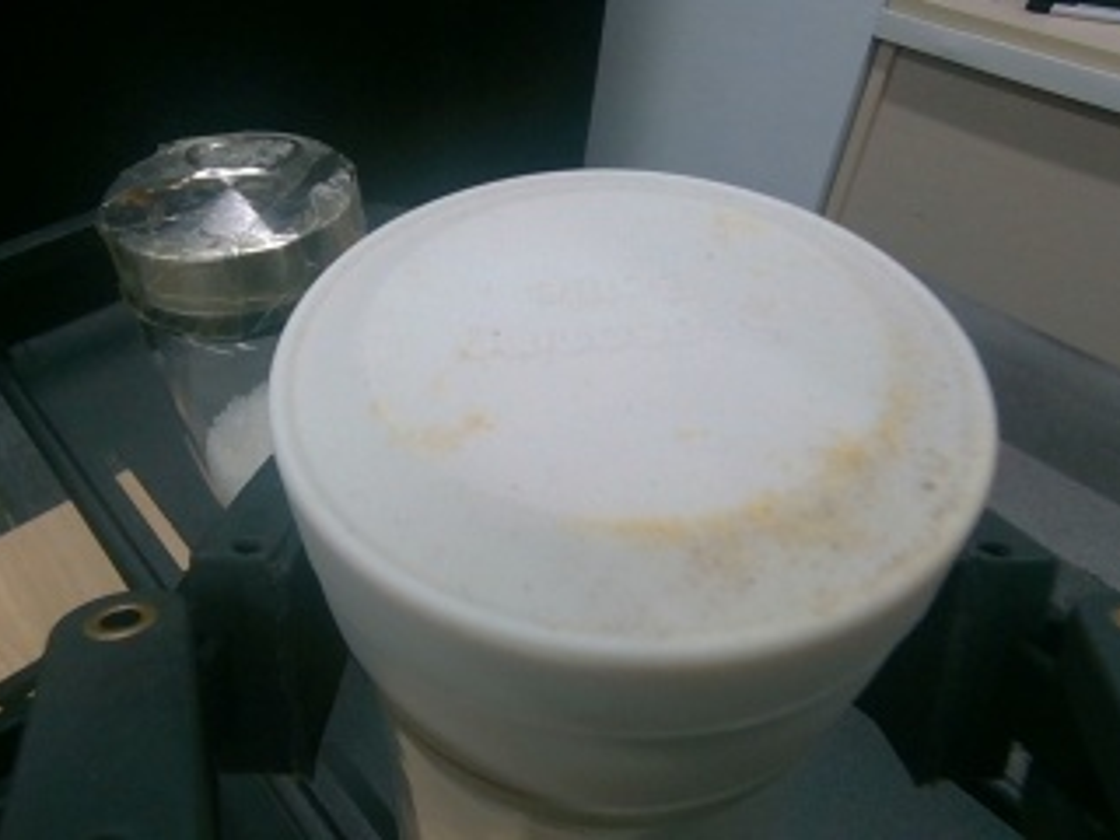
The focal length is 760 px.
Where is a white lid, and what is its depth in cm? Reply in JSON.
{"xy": [635, 435], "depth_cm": 6.3}
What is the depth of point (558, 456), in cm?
6.1
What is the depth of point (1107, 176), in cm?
113.8
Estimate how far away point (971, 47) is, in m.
1.148
